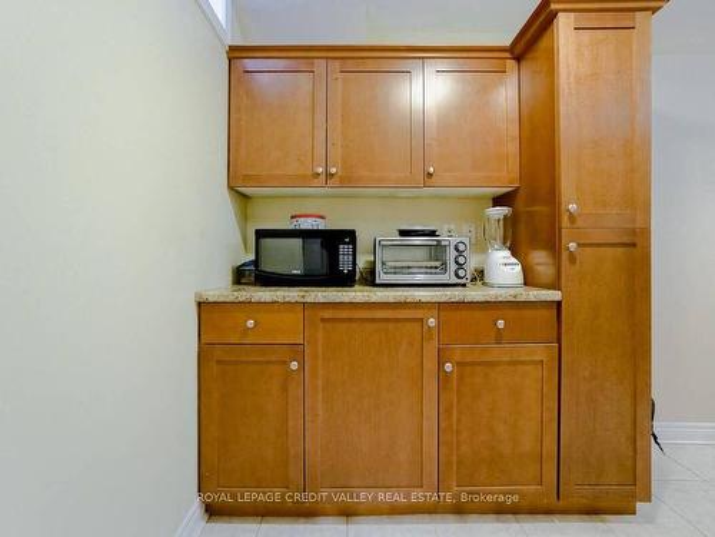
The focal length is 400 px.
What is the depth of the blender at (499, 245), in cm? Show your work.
Endpoints: (503, 206), (503, 287)
Real span ≈ 38.8 cm
Apparent span = 287 - 206 = 81 px
Depth = focal length · real span / apparent span = 400 · 38.8 / 81 = 191.6 cm
